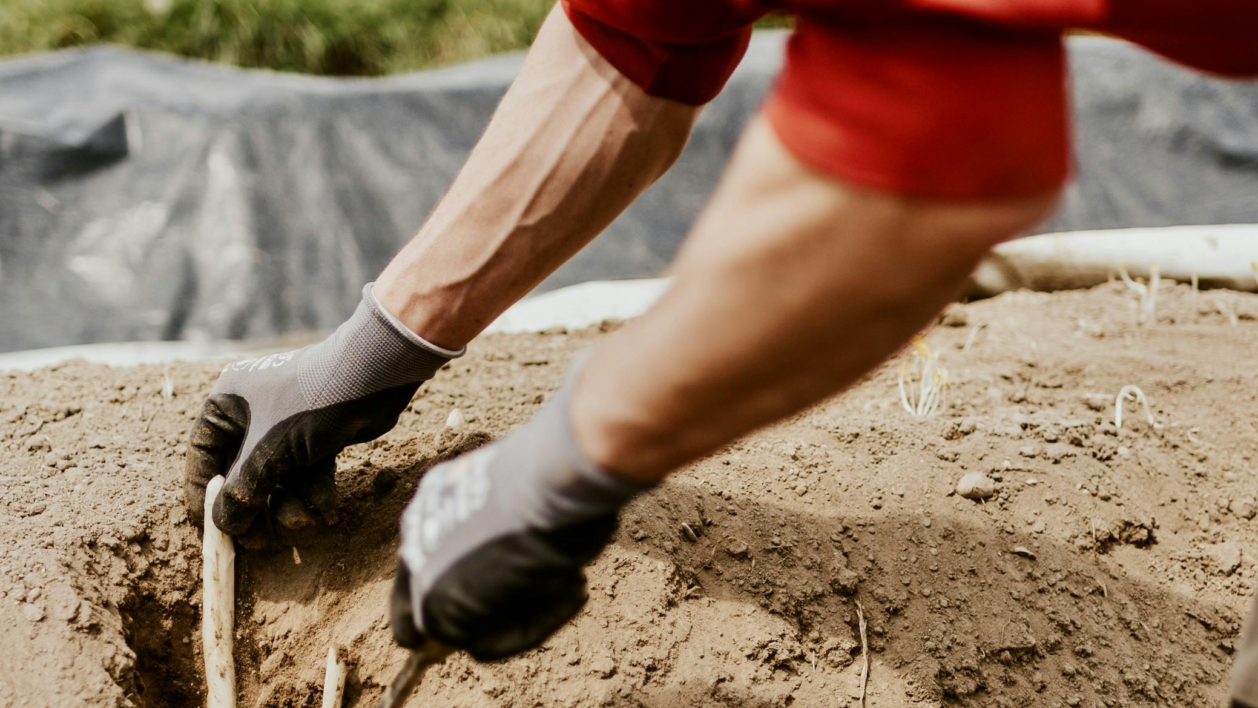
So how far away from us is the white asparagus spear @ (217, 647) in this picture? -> Roughly 131.5 centimeters from the viewpoint.
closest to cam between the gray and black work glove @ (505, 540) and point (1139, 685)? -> The nearer one is the gray and black work glove @ (505, 540).
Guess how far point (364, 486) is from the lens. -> It's roughly 138.7 centimeters from the lens.
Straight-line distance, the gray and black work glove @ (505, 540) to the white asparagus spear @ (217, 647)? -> Around 46.1 centimeters.
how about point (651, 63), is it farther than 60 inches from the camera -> No.
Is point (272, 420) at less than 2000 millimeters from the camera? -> Yes.
